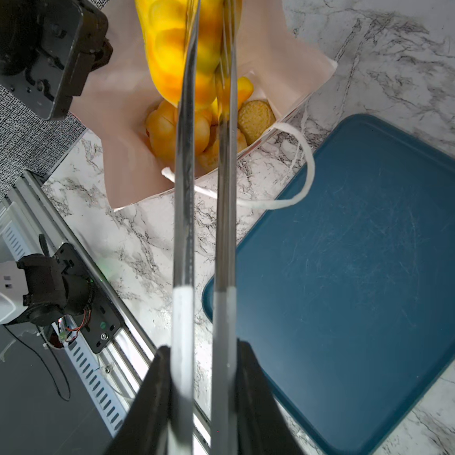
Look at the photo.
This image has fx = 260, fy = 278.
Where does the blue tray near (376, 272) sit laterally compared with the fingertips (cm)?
The lateral shift required before the jaws line up with the blue tray near (376, 272) is 23.6 cm to the right.
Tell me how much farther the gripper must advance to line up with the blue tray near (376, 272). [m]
For the fingertips to be even with the blue tray near (376, 272), the arm must advance 0.225 m.
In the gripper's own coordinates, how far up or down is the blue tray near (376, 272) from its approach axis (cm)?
The up/down move of the end effector in its own frame that lines it up with the blue tray near (376, 272) is 13.9 cm down.
